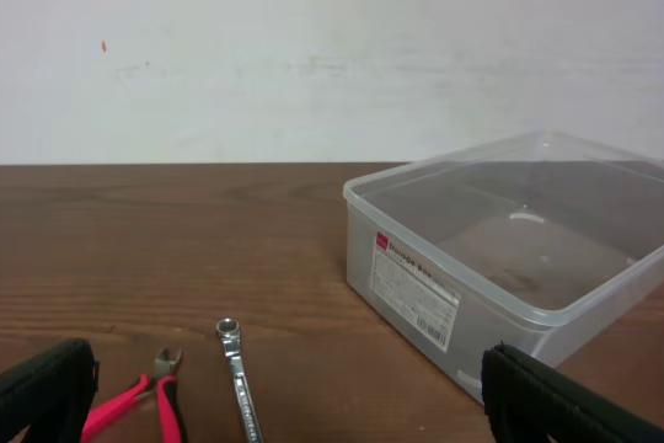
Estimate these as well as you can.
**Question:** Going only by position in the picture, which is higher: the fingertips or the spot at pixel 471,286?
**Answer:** the spot at pixel 471,286

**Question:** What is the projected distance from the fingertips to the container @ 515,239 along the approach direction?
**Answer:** 32.4 cm

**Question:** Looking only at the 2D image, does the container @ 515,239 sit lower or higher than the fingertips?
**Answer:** higher

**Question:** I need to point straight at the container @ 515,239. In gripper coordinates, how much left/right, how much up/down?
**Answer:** right 25.4 cm and down 14.3 cm

